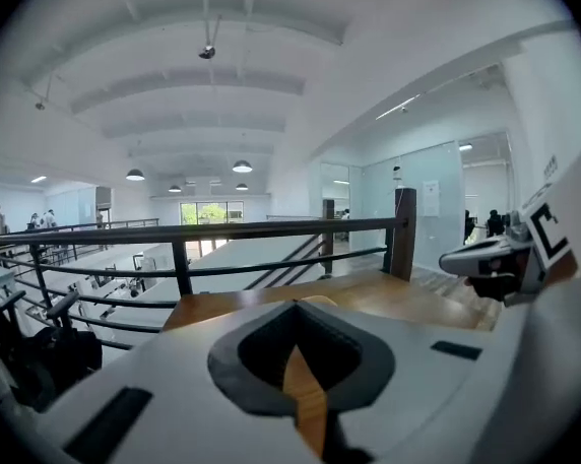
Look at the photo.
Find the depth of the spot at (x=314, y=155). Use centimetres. Approximately 280.6 centimetres
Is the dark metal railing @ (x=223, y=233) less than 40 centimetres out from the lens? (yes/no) No
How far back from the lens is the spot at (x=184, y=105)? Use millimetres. Approximately 2559 millimetres
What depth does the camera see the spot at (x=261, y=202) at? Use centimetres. Approximately 589.1 centimetres
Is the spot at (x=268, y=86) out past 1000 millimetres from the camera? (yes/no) Yes
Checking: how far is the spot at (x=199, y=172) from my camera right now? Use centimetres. Approximately 486.5 centimetres
